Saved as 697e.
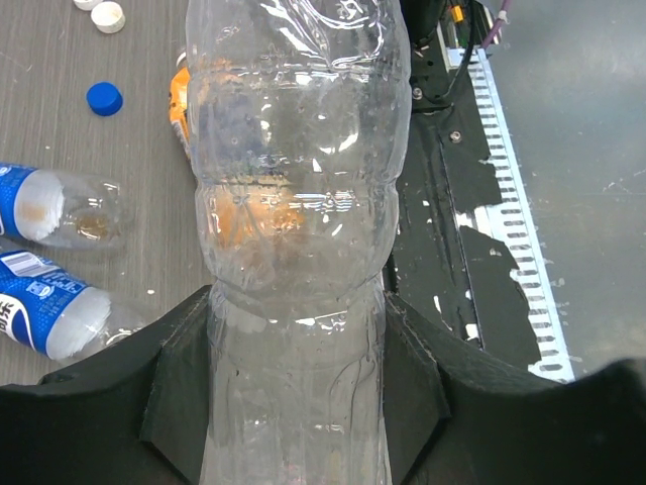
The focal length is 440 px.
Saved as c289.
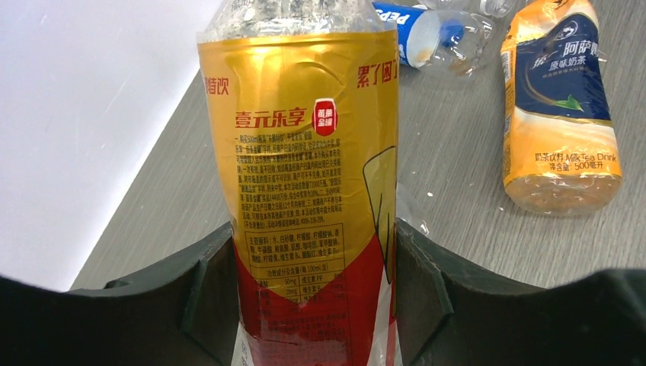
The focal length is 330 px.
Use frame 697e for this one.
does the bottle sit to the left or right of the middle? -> left
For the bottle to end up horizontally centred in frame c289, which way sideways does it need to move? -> left
